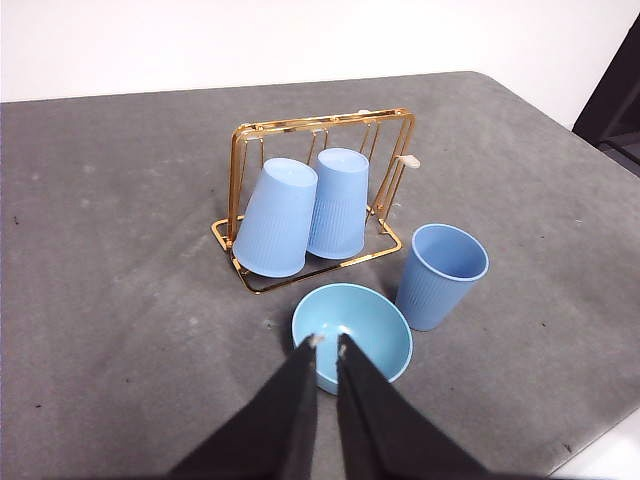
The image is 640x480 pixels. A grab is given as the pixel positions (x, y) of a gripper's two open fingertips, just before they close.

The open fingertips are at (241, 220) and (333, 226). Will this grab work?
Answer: No

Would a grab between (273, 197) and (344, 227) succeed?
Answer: No

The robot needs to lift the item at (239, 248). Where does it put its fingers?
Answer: [[242, 196], [323, 210]]

